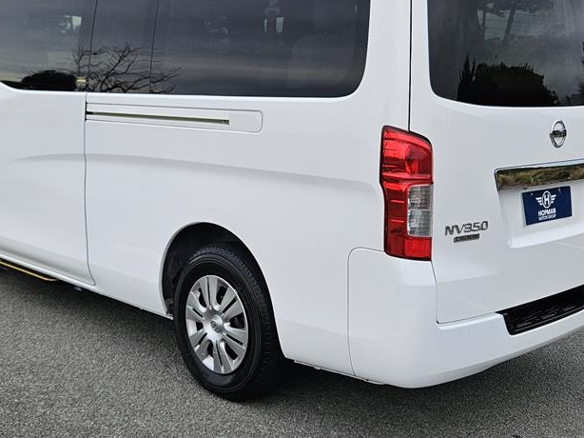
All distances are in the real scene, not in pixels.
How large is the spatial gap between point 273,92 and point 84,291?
2806 millimetres

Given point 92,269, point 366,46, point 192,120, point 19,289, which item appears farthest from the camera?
point 19,289

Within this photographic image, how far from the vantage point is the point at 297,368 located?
13.3ft

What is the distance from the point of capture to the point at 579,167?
3458mm

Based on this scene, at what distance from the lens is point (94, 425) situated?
3.41m

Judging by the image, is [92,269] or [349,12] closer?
[349,12]

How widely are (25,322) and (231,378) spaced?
1.78 meters

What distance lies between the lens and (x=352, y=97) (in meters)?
2.93

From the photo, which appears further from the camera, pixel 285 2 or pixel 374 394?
pixel 374 394

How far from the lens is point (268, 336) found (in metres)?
3.40

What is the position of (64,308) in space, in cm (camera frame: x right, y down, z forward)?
(-152, 59, 503)

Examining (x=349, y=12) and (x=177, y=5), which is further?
(x=177, y=5)

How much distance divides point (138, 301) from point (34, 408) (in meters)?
0.78

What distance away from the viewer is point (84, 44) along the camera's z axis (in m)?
4.17

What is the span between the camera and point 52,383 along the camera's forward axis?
12.6 ft

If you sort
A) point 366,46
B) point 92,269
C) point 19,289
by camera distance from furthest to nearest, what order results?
point 19,289 → point 92,269 → point 366,46

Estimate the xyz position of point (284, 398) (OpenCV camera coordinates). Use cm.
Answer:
(-4, 86, 373)

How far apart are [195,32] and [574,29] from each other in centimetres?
174

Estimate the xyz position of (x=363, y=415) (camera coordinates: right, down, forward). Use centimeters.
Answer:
(33, 90, 358)

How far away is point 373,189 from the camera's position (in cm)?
288

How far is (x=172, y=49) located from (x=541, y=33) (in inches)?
66.8

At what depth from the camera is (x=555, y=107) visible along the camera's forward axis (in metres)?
3.29

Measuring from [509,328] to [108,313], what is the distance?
2725mm
